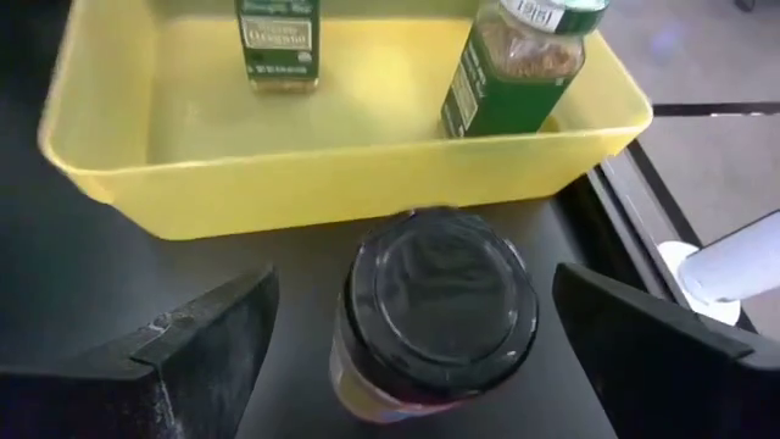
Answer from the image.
Would the green-capped jar at (524, 53) survive a crop that discards everything to the left of the gripper?
Answer:
yes
Should someone push the green-capped jar at (524, 53) rightward, as the camera sees it, to bring it within the gripper's reach?
Answer:
no
A scanner reads this picture one horizontal line at a time, beginning with the top line. Which of the dark glossy cap at (440, 298) or the green-capped jar at (524, 53) does it reach first?
Answer:
the green-capped jar
Towing the green-capped jar at (524, 53) and the dark glossy cap at (440, 298) away from the lens together, is the green-capped jar at (524, 53) the trailing one?
Answer:
no
If a sensor reports each object's distance from the lens in meters, which reading would be higher, the dark glossy cap at (440, 298) or the green-capped jar at (524, 53)?
Answer:
the green-capped jar
